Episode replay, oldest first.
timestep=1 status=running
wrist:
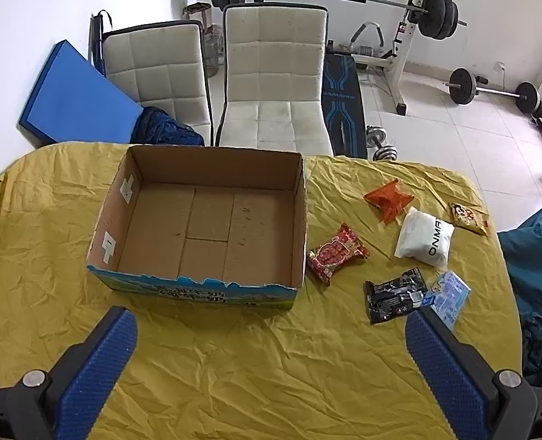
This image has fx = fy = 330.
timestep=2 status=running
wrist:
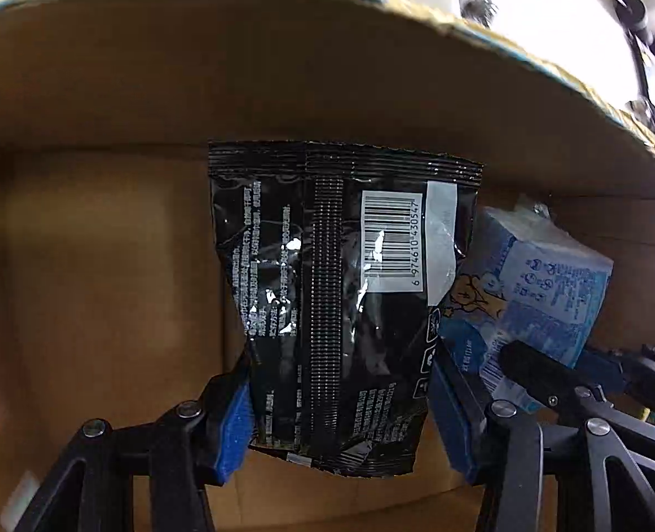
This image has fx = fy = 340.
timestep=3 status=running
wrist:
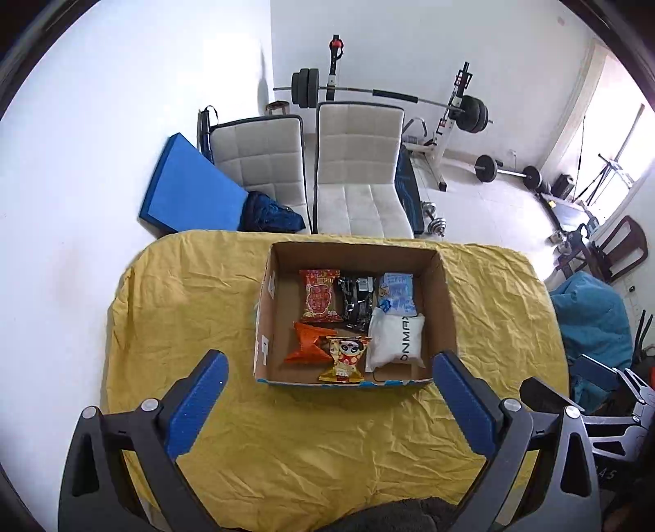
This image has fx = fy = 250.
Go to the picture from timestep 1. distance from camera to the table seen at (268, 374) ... 49.2 cm.
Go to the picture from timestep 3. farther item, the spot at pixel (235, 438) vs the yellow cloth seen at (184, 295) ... The yellow cloth seen at (184, 295).
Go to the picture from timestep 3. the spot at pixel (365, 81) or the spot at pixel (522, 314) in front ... The spot at pixel (522, 314).
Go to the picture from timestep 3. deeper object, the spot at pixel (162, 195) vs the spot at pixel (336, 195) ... The spot at pixel (336, 195).
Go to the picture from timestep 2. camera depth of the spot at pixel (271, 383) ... 9.9 cm.
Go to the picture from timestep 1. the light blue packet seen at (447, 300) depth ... 51.9 cm.
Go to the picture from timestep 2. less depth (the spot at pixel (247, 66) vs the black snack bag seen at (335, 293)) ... The spot at pixel (247, 66).
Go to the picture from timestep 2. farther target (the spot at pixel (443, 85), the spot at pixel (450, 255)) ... The spot at pixel (450, 255).
